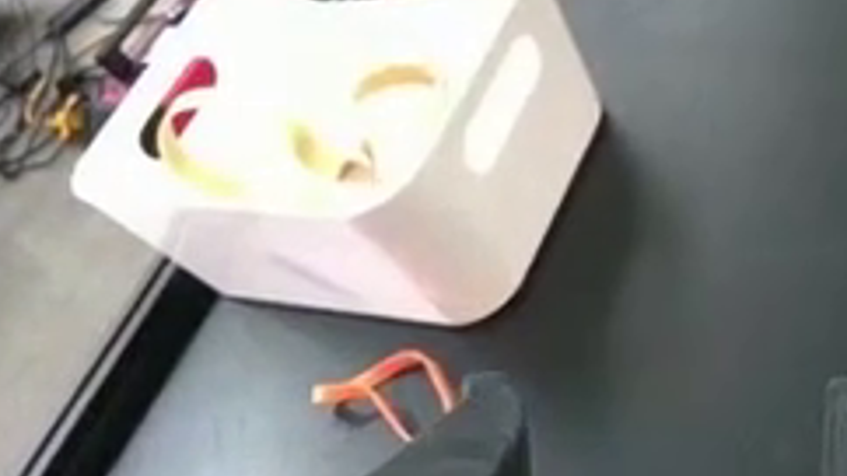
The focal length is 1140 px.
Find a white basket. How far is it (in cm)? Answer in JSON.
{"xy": [407, 246], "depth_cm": 39.3}
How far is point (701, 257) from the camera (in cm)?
40.6
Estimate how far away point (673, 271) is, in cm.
40.9
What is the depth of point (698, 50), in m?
0.478
